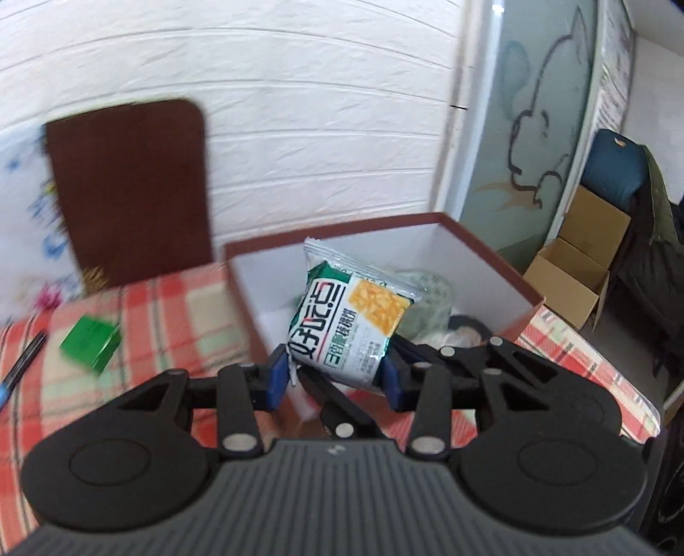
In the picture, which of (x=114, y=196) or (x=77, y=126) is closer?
(x=77, y=126)

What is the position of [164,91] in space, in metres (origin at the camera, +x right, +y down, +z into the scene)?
(-0.204, -0.224, 0.299)

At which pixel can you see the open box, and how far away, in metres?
[492, 265], 0.341 metres

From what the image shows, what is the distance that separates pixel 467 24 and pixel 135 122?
617 millimetres

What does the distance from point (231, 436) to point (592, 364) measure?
47.6 cm

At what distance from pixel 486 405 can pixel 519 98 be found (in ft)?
2.842

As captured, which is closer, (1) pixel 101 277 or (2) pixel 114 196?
(2) pixel 114 196

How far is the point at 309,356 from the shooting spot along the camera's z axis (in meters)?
0.131

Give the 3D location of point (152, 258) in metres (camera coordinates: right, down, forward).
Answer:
(-0.245, -0.025, 0.383)

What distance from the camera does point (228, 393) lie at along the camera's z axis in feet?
0.264

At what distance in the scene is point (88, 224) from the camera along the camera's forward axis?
0.308m

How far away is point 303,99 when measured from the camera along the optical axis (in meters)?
0.408

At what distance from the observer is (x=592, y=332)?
1072 millimetres

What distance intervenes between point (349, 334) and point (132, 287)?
36.2 cm

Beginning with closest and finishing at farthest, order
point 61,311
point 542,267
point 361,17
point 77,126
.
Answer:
point 77,126
point 61,311
point 361,17
point 542,267

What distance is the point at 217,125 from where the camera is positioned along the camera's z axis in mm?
364

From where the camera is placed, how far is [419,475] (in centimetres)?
5.0

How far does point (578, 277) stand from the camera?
1.153 m
